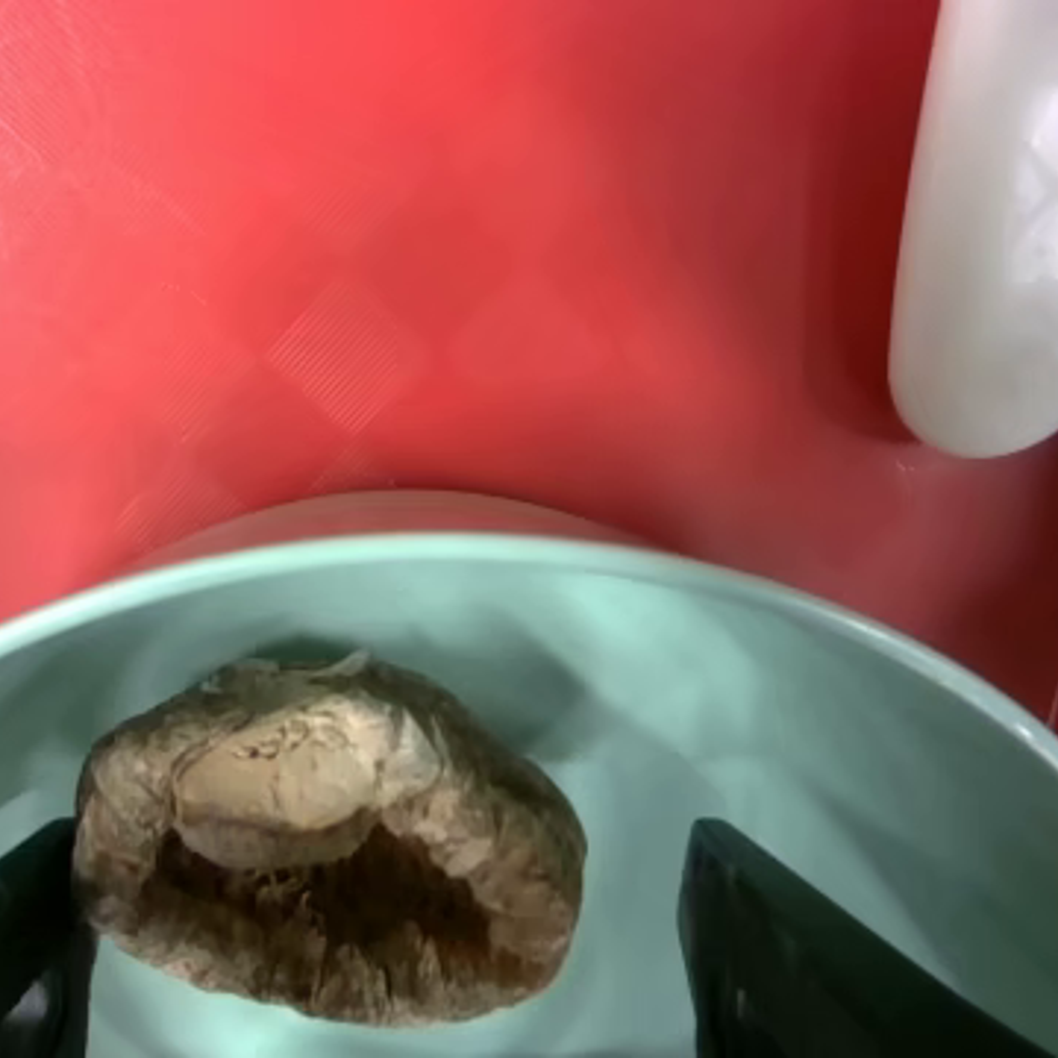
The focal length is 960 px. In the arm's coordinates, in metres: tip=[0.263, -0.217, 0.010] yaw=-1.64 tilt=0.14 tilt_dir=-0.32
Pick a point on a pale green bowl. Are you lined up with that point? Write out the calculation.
Pale green bowl: at (700, 695)
Spot straight below the gripper: (388, 869)
Error right in the picture ≈ 0.034 m
Error up in the picture ≈ 0.012 m
Picture right, in the arm's axes = (cos(yaw), sin(yaw)) = (cos(-1.64), sin(-1.64)) = (-0.069, -0.998)
Picture up, in the arm's axes = (-sin(yaw), cos(yaw)) = (0.998, -0.069)
Move = error right × picture right + error up × picture up = 0.034 × (-0.069, -0.998) + 0.012 × (0.998, -0.069) = (0.010, -0.035) m
Target = tip + move = (0.263, -0.217) + (0.010, -0.035) = (0.273, -0.252) m
Length of the move = √(0.010² + (-0.035)²) = 0.036 m
Lined up (within 0.02 m)? 0.036 ≥ 0.02, so no
